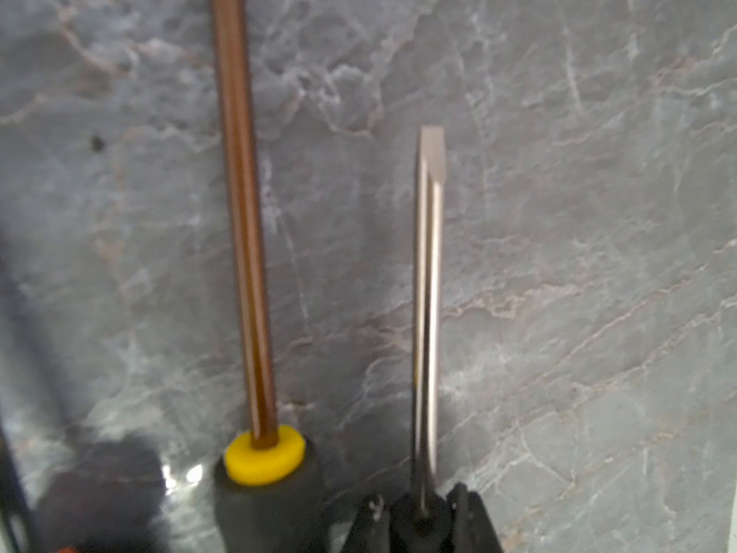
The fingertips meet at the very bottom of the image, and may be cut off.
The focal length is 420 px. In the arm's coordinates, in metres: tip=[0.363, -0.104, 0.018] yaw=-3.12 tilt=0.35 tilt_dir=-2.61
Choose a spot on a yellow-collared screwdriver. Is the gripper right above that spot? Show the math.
Yellow-collared screwdriver: pixel (264, 454)
Where the gripper would land: (406, 499)
Gap right in the image: about -0.030 m
Gap up in the image: about 0.028 m
Image right, in the arm's axes = (cos(yaw), sin(yaw)) = (cos(-3.12), sin(-3.12)) = (-1.000, -0.022)
Image up, in the arm's axes = (-sin(yaw), cos(yaw)) = (0.022, -1.000)
Move = gap right * image right + gap up * image up = -0.030 * (-1.000, -0.022) + 0.028 * (0.022, -1.000) = (0.031, -0.027) m
New position = tip + move = (0.363, -0.104) + (0.031, -0.027) = (0.394, -0.131) m
Distance to move = sqrt(0.031^2 + (-0.027)^2) = 0.041 m
Lined up (within 0.02 m)? 0.041 >= 0.02, so no
